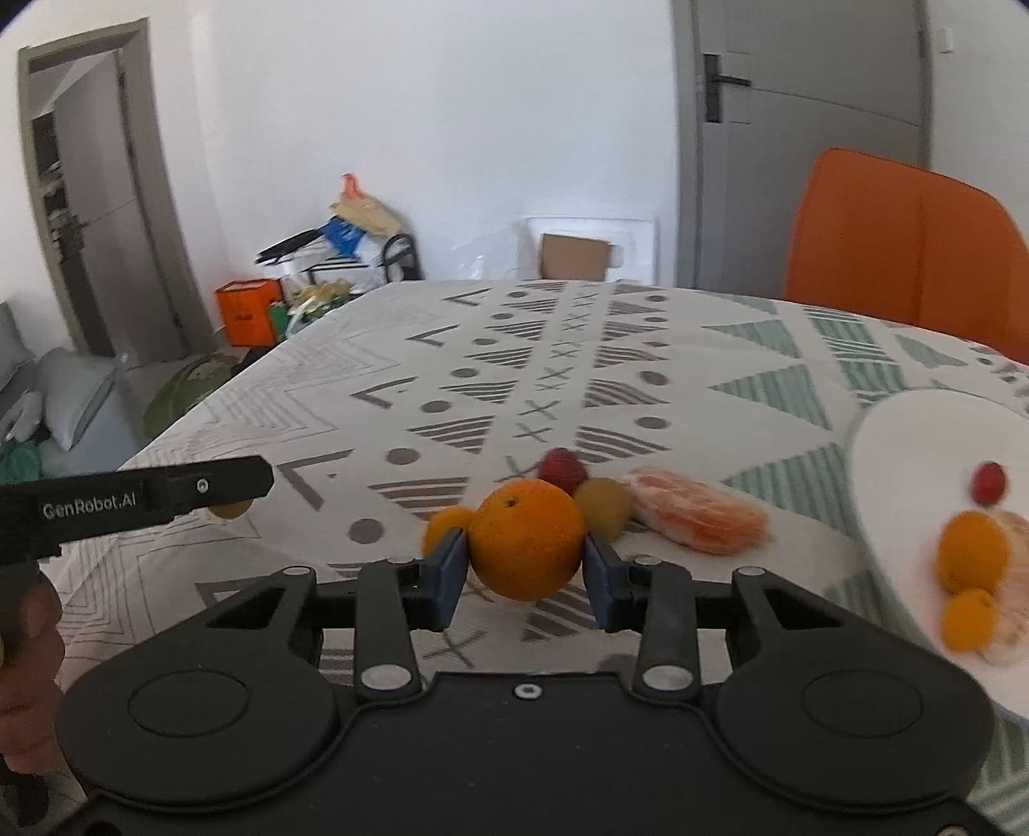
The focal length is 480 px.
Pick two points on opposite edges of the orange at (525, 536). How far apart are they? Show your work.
Real size ≈ 3.5 cm
Endpoints: (510, 599), (540, 479)
Size in the image = √((540 - 510)² + (599 - 479)²) = 124 px
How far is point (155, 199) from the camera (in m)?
1.674
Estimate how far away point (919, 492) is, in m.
0.176
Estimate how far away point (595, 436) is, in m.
0.248
